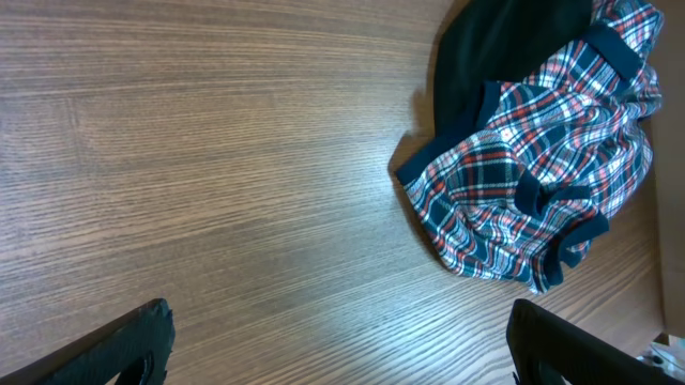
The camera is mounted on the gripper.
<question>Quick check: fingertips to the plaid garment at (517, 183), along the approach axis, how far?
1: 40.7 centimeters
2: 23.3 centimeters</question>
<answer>2</answer>
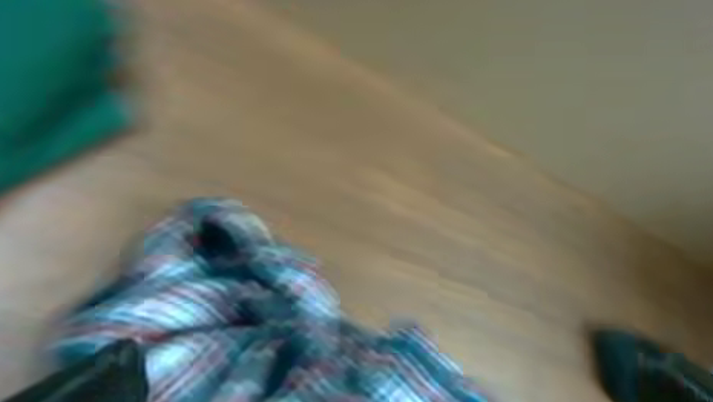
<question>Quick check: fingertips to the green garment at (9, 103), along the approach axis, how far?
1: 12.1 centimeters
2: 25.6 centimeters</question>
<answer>2</answer>
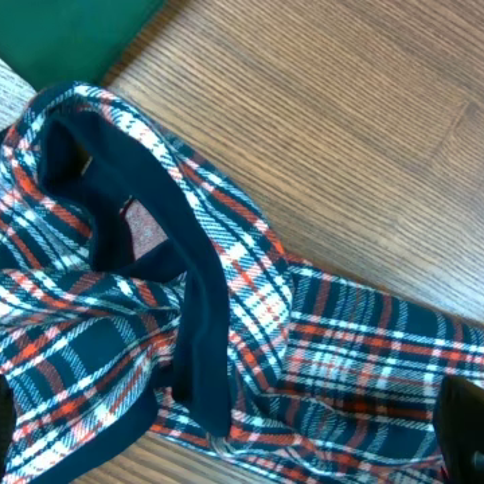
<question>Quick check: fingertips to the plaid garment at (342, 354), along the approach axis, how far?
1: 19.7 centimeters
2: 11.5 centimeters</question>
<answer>2</answer>
